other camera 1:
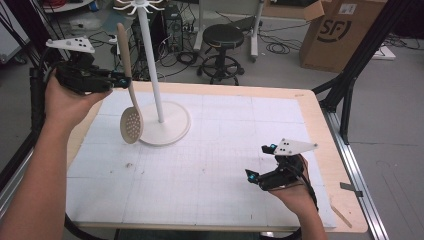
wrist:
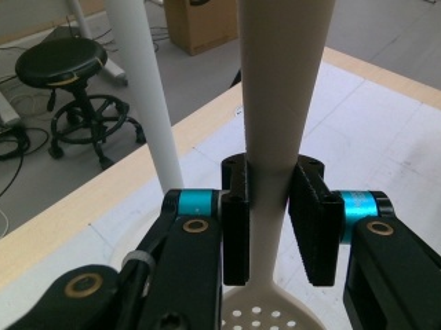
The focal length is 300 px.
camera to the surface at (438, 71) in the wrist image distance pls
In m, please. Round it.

1.8 metres

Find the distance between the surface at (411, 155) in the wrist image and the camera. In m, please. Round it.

0.5 metres

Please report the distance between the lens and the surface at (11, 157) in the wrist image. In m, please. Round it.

1.4 metres

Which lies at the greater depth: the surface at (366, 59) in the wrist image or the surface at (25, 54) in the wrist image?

The surface at (366, 59) in the wrist image

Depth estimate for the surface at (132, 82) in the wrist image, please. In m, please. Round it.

0.2 metres

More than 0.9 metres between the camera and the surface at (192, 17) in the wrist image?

Yes

